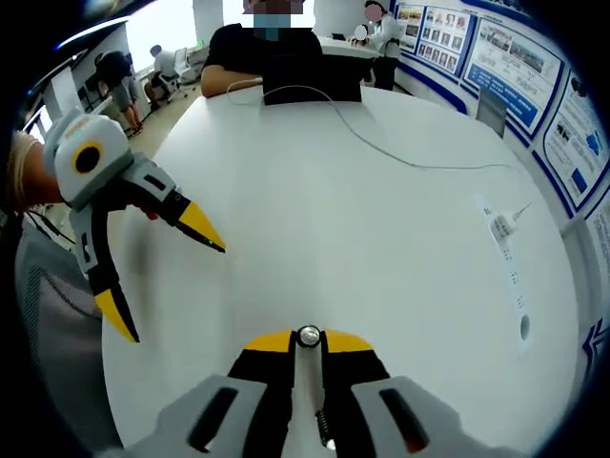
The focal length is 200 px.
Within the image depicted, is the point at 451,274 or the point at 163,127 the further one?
the point at 163,127

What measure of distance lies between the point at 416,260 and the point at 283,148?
0.24m

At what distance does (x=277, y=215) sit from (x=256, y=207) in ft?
0.09

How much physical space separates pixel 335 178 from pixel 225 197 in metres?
0.14

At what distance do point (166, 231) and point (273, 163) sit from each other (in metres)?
0.17

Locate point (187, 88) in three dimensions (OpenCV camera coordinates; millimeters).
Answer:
(-2163, -2616, 2330)

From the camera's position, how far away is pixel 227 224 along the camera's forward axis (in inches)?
8.27

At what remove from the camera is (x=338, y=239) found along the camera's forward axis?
207mm

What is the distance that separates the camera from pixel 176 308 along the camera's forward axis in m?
0.16

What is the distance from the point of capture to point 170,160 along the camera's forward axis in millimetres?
268

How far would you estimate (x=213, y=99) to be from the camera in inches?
15.66

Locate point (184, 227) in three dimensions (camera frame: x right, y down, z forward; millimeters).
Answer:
(-104, -7, 145)

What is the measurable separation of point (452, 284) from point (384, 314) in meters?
0.10

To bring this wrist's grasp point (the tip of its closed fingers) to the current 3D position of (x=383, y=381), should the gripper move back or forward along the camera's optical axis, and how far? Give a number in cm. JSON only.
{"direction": "back", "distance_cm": 7.3}

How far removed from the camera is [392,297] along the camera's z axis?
178mm

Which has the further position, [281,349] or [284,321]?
[284,321]

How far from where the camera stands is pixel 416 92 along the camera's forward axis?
7.181 ft

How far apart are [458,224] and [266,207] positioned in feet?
0.85

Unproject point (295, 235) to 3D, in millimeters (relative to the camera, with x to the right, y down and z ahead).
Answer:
(-14, -1, 207)

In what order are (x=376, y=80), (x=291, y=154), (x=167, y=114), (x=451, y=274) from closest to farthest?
1. (x=451, y=274)
2. (x=291, y=154)
3. (x=376, y=80)
4. (x=167, y=114)

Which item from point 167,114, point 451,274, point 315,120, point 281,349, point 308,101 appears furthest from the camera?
point 167,114

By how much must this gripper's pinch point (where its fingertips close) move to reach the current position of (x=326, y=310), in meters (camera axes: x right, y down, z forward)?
(0.011, 0.005, 0.045)

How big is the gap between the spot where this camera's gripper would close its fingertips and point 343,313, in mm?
52

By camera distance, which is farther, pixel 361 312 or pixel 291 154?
pixel 291 154

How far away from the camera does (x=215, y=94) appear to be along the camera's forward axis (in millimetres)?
413

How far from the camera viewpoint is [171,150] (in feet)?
0.93

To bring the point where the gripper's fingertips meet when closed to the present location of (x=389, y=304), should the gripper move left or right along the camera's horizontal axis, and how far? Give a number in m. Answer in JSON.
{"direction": "right", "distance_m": 0.072}
